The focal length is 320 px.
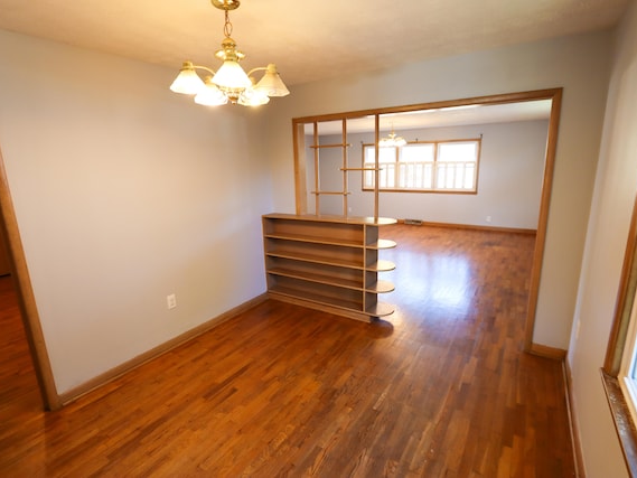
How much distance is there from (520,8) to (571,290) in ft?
6.61

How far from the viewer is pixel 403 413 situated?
6.76ft

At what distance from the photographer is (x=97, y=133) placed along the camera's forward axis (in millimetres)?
2311

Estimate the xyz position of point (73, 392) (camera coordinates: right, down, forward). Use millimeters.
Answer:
(-1723, 1079, 2295)

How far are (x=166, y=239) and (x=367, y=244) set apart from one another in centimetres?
186

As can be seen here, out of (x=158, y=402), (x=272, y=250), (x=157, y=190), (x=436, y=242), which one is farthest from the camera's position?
(x=436, y=242)

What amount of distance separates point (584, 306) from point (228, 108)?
3.36 m

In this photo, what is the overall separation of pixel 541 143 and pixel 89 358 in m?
8.13

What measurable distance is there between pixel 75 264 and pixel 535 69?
140 inches

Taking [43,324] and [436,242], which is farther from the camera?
[436,242]

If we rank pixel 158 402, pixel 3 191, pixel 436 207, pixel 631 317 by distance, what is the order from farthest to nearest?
pixel 436 207, pixel 158 402, pixel 3 191, pixel 631 317

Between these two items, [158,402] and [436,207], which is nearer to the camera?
[158,402]

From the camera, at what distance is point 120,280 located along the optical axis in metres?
2.53

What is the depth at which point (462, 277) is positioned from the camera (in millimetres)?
4568

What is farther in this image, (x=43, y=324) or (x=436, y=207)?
(x=436, y=207)

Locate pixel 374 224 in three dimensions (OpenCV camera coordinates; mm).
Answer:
(542, -140, 3113)

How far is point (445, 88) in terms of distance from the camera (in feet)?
8.84

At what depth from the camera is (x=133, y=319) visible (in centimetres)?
265

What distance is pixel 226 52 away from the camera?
137 cm

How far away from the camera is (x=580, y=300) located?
89.7 inches

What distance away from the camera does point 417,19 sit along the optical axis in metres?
1.94

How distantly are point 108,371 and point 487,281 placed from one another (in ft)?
14.2

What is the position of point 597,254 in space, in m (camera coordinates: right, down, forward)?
(1.61, 0.09, 1.84)
